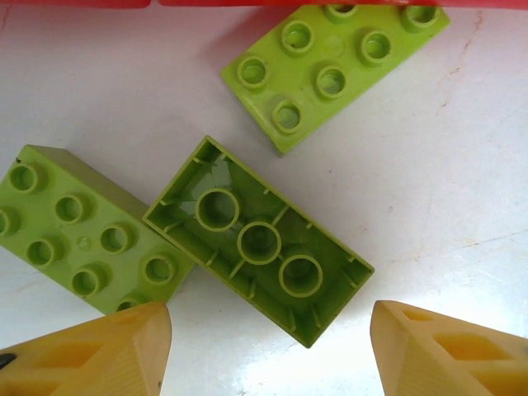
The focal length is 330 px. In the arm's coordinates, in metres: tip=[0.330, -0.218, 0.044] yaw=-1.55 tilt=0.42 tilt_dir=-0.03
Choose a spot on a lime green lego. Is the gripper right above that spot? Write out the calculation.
Lime green lego: pixel (70, 222)
Where the gripper would land: (269, 312)
Offset right in the image ≈ -0.059 m
Offset up in the image ≈ 0.029 m
Image right, in the arm's axes = (cos(yaw), sin(yaw)) = (cos(-1.55), sin(-1.55)) = (0.021, -1.000)
Image up, in the arm's axes = (-sin(yaw), cos(yaw)) = (1.000, 0.021)
Move = offset right × image right + offset up × image up = -0.059 × (0.021, -1.000) + 0.029 × (1.000, 0.021) = (0.028, 0.060) m
Goal = tip + move = (0.330, -0.218) + (0.028, 0.060) = (0.358, -0.158) m
Length of the move = √(0.028² + 0.060²) = 0.066 m
Lined up (within 0.02 m)? 0.066 ≥ 0.02, so no
